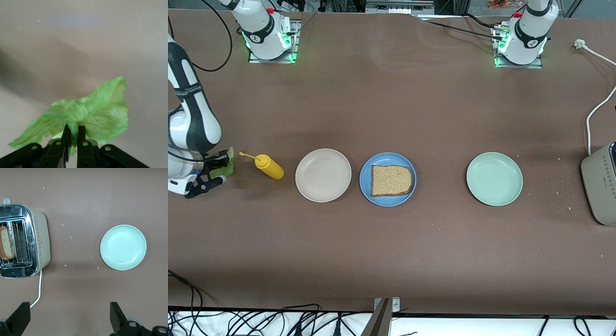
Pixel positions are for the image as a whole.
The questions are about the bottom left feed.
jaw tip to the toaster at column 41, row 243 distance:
371 millimeters
